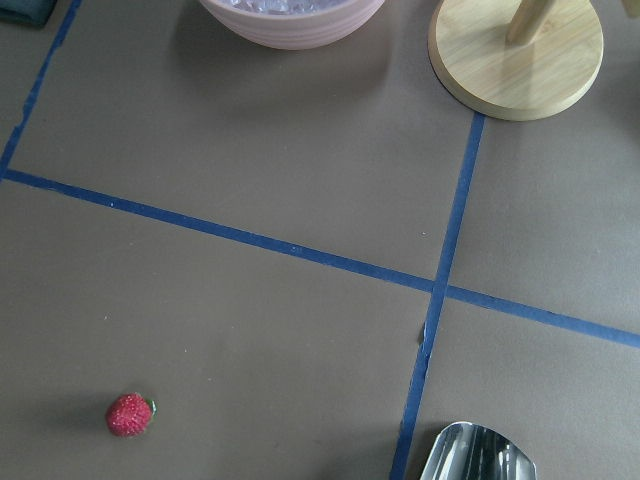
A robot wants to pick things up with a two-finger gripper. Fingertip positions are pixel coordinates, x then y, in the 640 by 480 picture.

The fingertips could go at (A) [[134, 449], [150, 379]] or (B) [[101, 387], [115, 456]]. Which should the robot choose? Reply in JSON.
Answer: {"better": "A", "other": "slips"}

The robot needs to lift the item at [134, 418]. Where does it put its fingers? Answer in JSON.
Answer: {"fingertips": [[126, 379], [142, 447]]}

